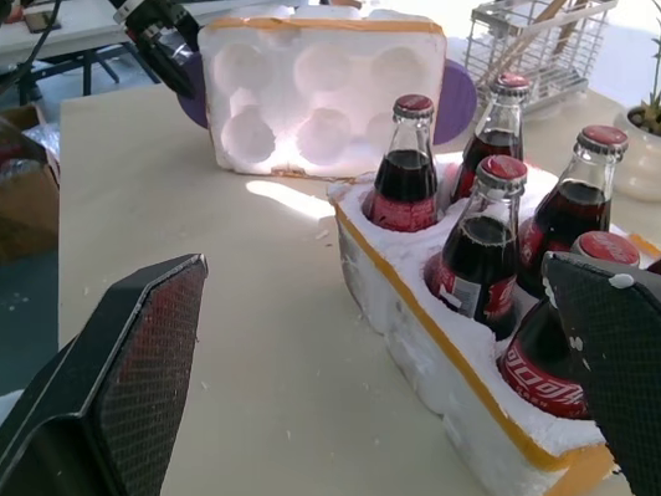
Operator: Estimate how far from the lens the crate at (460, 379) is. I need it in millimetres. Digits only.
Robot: 289
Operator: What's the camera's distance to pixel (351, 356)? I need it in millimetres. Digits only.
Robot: 403
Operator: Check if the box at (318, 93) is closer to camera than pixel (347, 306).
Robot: No.
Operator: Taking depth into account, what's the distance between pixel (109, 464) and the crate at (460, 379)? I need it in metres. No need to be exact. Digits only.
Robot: 0.26
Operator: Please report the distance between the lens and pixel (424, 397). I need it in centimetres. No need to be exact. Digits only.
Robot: 36
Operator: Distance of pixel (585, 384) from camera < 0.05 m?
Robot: No.
